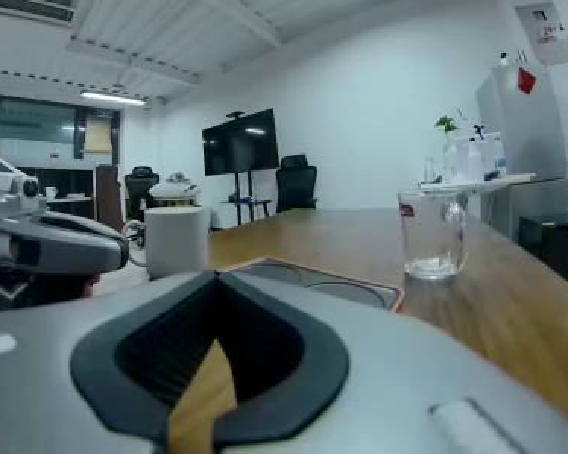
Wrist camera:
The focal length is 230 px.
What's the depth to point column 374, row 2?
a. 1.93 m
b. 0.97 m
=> a
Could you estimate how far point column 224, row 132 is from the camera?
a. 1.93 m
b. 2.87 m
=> b
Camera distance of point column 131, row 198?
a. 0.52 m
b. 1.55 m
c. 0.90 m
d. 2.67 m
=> d
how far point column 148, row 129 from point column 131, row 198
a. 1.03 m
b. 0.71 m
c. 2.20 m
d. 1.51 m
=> c
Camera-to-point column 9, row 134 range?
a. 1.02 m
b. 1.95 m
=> b
